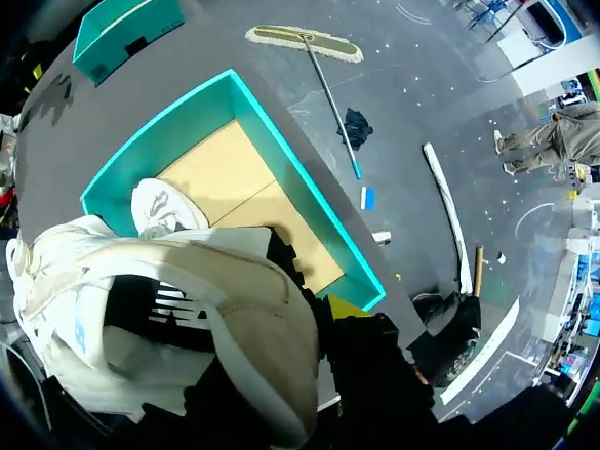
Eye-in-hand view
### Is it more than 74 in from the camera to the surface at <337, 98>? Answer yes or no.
no

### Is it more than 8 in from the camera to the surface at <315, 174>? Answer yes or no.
yes

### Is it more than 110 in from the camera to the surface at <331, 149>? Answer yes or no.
no

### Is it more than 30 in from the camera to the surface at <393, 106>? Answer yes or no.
yes

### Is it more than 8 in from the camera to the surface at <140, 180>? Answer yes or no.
yes

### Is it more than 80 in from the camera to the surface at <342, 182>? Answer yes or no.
no

